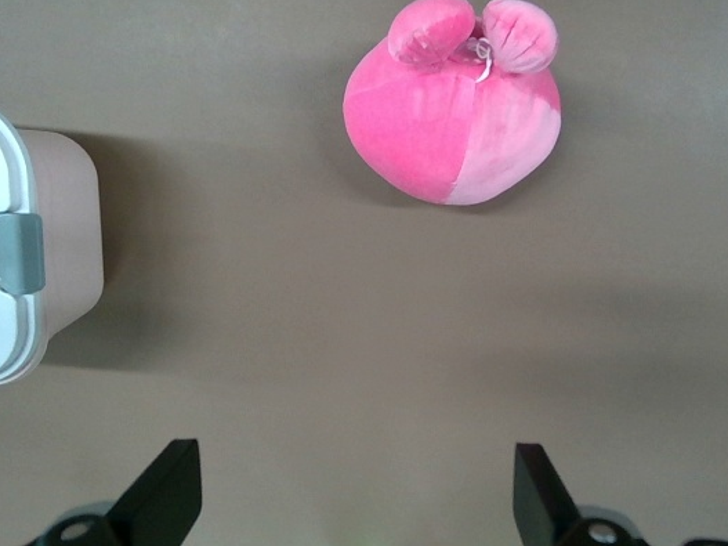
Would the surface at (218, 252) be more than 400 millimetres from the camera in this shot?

Yes

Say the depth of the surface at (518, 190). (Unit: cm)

53.3 centimetres

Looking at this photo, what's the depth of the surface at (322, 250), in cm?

57.2 centimetres

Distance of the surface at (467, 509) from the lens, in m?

0.630 metres

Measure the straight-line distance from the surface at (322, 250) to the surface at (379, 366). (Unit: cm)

14.4 centimetres

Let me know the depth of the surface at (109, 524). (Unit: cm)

11.9 centimetres

